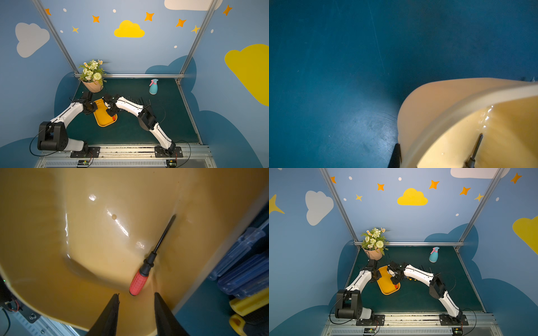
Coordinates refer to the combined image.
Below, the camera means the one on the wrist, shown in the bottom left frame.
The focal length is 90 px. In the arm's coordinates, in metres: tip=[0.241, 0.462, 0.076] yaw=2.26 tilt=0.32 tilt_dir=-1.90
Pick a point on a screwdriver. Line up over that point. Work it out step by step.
Screwdriver: at (138, 283)
Spot straight below the gripper: (139, 281)
Offset right in the picture ≈ 0.000 m
Offset up in the picture ≈ -0.004 m
Picture right, in the arm's axes = (cos(yaw), sin(yaw)) = (cos(2.26), sin(2.26)) = (-0.636, 0.772)
Picture up, in the arm's axes = (-sin(yaw), cos(yaw)) = (-0.772, -0.636)
Move = offset right × picture right + offset up × picture up = 0.000 × (-0.636, 0.772) + (-0.004) × (-0.772, -0.636) = (0.003, 0.003) m
Target = tip + move = (0.241, 0.462) + (0.003, 0.003) = (0.244, 0.465) m
Length of the move = √(0.003² + 0.003²) = 0.004 m
Lined up before the move (within 0.02 m)? 0.004 < 0.02, so yes
